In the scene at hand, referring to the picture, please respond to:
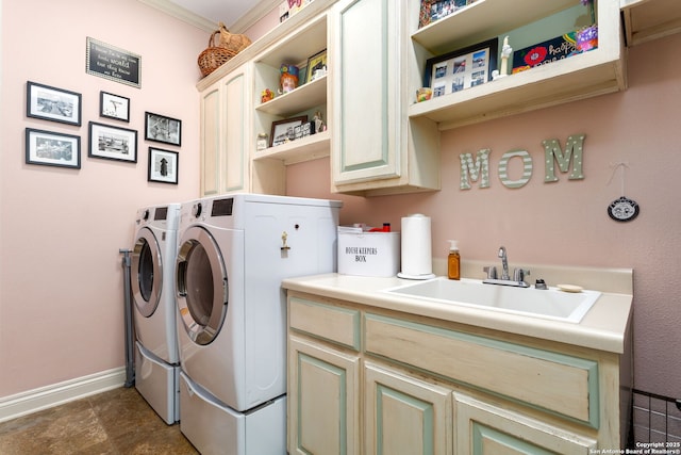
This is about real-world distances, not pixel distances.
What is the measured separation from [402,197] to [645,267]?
104cm

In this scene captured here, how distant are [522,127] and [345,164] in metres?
0.81

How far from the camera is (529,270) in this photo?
1378 millimetres

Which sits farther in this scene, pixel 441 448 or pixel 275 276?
pixel 275 276

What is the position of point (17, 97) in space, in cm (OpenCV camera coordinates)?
(-196, -79, 201)

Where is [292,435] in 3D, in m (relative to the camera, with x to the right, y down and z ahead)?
(-0.22, 0.93, 1.49)

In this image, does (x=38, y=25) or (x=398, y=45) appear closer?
(x=398, y=45)

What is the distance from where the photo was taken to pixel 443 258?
167 centimetres

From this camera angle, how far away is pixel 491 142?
1516 millimetres

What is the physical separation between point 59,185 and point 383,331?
7.56 ft

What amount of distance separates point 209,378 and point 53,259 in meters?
1.45

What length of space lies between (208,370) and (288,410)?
0.42 m

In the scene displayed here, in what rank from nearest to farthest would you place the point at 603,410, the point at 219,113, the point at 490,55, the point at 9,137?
the point at 603,410
the point at 490,55
the point at 9,137
the point at 219,113

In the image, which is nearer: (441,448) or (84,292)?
(441,448)

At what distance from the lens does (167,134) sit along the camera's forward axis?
262 centimetres

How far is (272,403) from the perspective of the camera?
1.52 m

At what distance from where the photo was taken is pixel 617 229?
3.98 feet

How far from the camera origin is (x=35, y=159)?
2.05 meters

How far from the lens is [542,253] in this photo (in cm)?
138

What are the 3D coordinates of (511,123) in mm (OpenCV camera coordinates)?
(753, -460, 1458)

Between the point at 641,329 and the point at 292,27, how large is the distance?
7.32 ft

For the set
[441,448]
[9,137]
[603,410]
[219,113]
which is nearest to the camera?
[603,410]

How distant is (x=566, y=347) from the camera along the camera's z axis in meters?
0.79
